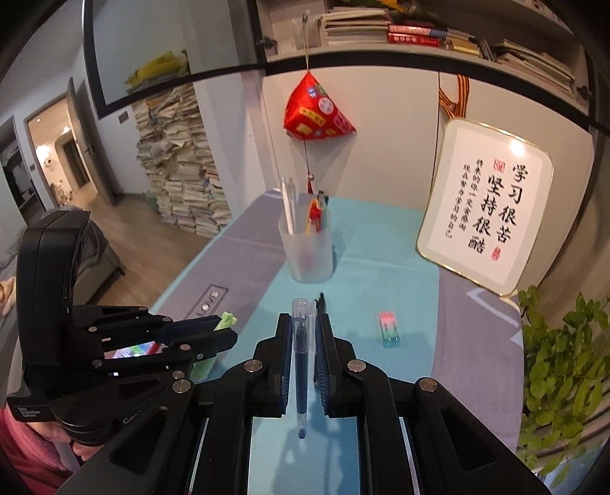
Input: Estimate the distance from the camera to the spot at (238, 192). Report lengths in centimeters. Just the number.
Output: 87.2
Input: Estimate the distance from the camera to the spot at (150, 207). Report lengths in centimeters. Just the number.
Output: 195.3
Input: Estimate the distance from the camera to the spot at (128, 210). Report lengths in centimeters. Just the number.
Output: 207.8
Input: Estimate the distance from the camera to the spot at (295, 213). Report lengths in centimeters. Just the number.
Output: 33.9
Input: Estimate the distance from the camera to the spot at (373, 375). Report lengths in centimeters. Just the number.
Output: 7.1
